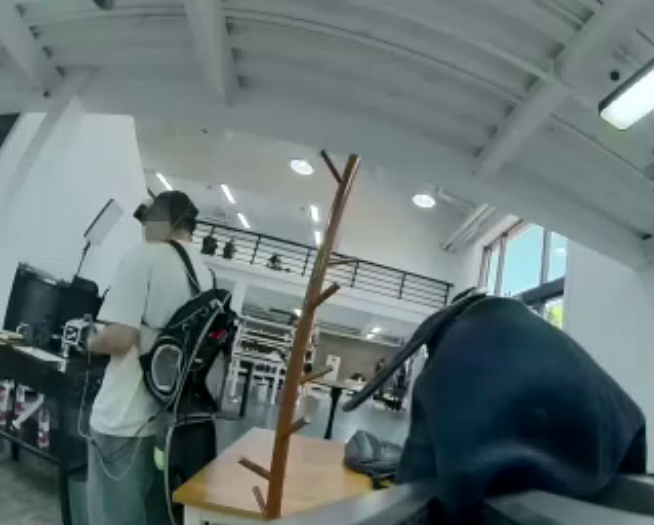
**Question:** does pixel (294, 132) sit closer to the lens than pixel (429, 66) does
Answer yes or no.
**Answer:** no

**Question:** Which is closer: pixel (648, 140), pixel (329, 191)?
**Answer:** The closer one is pixel (648, 140).

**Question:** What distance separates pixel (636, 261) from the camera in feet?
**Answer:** About 6.5 ft from the camera.

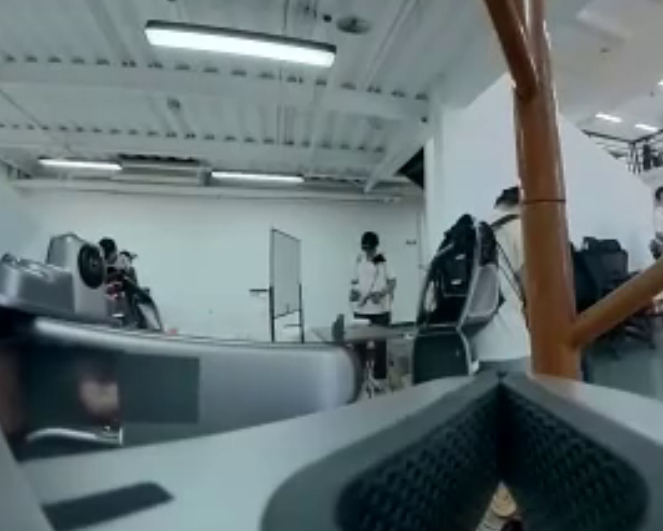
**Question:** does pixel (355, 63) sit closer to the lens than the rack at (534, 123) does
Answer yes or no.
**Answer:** no

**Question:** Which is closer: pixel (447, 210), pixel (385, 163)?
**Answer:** The closer one is pixel (447, 210).

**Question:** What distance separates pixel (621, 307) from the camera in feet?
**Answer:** About 0.6 ft from the camera.

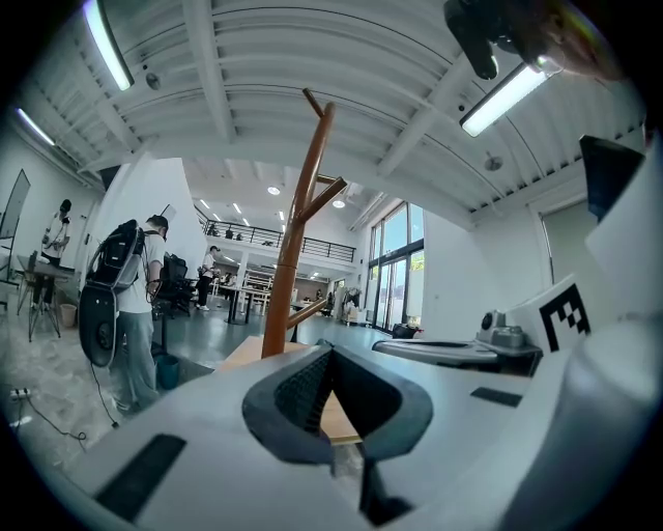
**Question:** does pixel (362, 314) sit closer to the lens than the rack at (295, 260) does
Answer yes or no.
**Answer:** no

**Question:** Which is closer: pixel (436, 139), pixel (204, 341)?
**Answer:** The closer one is pixel (436, 139).

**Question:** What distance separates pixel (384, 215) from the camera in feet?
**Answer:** About 17.7 ft from the camera.

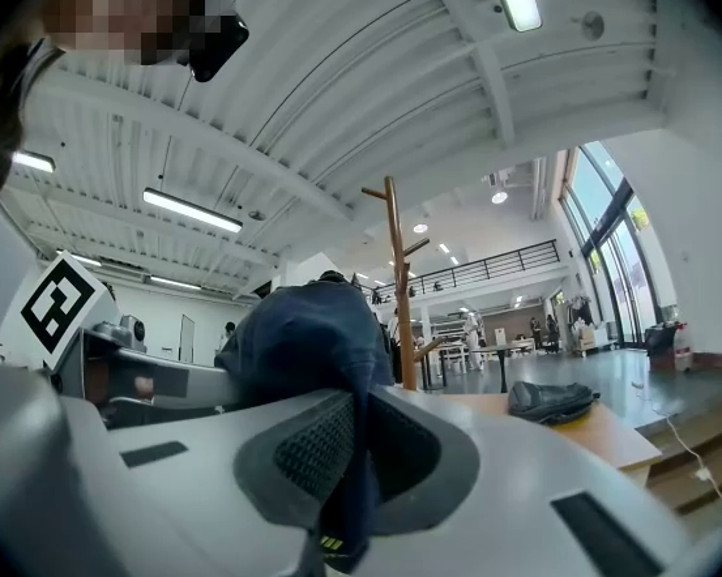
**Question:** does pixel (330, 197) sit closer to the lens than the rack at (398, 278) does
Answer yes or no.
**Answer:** no

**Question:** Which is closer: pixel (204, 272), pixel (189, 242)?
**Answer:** The closer one is pixel (189, 242).

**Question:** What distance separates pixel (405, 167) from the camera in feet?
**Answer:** About 6.2 ft from the camera.

